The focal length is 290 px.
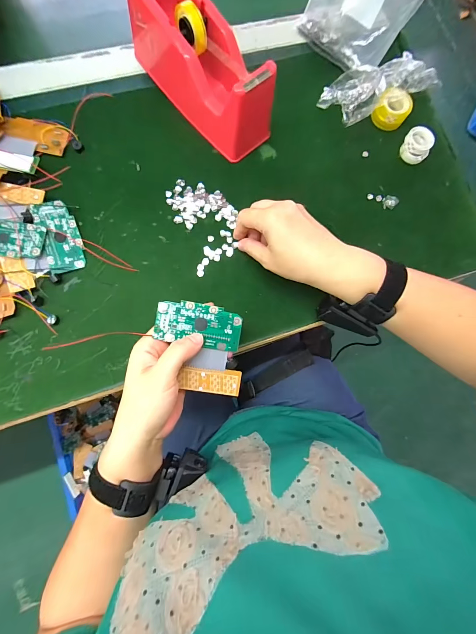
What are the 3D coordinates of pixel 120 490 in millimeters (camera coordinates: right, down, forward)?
(-107, 158, 261)

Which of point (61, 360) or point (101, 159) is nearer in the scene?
point (61, 360)

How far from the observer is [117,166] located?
1.231 feet

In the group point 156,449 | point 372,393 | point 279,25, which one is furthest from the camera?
point 372,393

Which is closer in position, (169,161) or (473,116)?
(169,161)

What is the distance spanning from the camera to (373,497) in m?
0.207

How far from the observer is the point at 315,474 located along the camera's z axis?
0.234 metres

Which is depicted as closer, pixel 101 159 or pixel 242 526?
pixel 242 526

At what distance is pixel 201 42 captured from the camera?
12.68 inches

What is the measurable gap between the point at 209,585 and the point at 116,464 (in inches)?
4.83

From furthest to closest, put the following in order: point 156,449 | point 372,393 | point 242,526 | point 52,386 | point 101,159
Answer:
point 372,393
point 101,159
point 52,386
point 156,449
point 242,526

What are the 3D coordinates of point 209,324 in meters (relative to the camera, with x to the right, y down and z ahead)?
(-0.029, 0.007, 0.291)

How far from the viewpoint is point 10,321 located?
330mm

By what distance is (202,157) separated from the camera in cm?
38.2

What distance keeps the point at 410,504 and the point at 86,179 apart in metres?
0.465

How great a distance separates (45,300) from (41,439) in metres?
1.171

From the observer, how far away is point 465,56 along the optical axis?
1.295 metres

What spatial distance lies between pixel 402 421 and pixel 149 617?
1.073 metres

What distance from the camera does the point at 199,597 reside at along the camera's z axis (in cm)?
18.8

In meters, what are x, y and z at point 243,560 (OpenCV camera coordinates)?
(0.004, 0.168, 0.198)

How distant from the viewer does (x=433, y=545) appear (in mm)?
174

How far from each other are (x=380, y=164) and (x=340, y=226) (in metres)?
0.115

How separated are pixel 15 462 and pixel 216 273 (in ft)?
4.301
